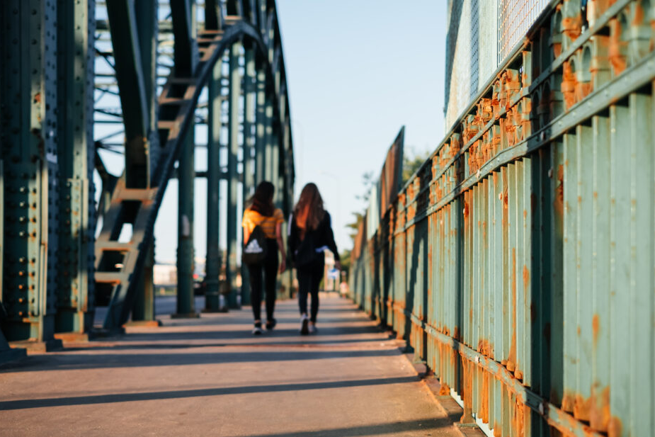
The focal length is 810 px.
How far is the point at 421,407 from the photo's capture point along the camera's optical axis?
13.9 feet

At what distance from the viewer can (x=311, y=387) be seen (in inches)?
194

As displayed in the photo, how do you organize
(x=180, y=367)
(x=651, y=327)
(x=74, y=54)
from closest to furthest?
(x=651, y=327)
(x=180, y=367)
(x=74, y=54)

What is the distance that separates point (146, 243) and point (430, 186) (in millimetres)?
4963

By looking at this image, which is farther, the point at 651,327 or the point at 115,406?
the point at 115,406

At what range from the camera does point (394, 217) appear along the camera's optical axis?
8251mm

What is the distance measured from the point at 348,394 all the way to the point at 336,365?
4.38 feet

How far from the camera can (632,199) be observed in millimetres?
1710

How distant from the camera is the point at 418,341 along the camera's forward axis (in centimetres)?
565

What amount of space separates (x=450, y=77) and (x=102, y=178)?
16.4 metres

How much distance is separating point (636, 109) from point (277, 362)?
15.3 ft

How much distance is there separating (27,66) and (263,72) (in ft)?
58.6

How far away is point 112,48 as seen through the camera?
8586mm

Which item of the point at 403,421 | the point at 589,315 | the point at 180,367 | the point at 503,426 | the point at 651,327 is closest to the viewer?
the point at 651,327

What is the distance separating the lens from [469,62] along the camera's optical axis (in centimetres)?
424

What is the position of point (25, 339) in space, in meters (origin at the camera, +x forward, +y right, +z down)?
(6.47, -2.40, 0.96)

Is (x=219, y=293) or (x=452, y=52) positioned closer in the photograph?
(x=452, y=52)

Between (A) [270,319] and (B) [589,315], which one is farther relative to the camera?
(A) [270,319]

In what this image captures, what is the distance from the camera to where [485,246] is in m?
3.30

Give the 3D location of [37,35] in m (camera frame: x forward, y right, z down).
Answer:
(6.47, -2.30, -1.45)

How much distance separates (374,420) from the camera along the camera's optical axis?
154 inches

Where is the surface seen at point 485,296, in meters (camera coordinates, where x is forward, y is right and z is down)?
(3.28, 0.64, 0.32)

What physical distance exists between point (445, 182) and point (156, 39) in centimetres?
669
